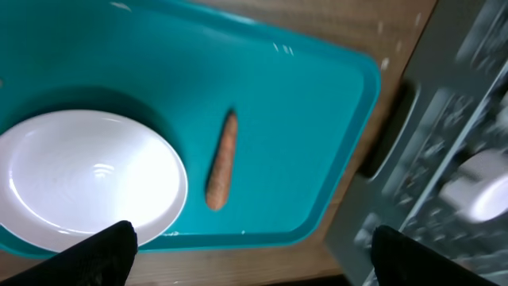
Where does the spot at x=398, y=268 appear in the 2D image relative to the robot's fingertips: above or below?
below
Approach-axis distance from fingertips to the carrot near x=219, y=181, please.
0.184 m
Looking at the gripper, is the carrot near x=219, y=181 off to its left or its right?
left
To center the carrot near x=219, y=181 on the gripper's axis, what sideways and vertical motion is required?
left 0.041 m / down 0.103 m
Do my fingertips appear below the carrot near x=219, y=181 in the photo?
yes
